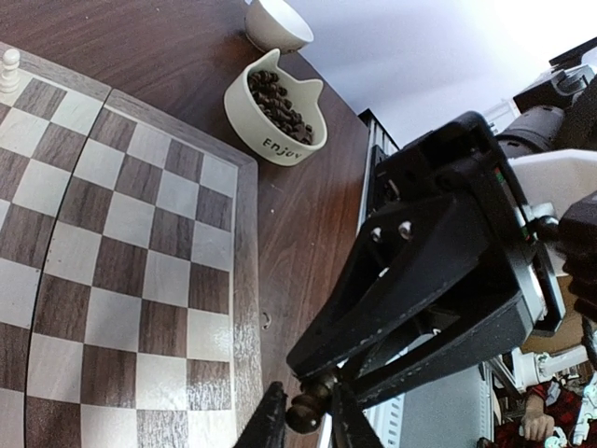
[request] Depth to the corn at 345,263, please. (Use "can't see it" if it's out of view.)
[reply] can't see it
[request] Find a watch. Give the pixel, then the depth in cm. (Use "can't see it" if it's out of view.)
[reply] can't see it
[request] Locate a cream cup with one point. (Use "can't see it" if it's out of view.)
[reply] 275,103
